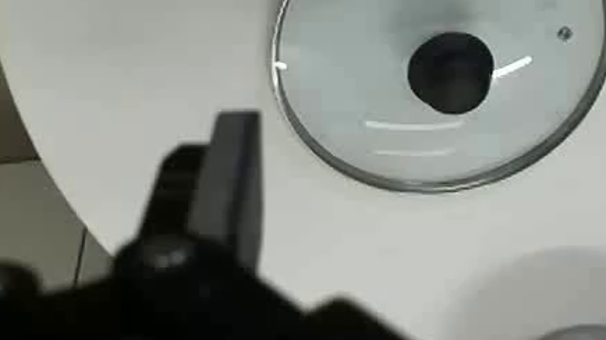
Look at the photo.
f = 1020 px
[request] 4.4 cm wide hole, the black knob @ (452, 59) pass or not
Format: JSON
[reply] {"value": false}
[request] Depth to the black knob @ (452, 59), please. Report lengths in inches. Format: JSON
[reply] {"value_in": 27.3}
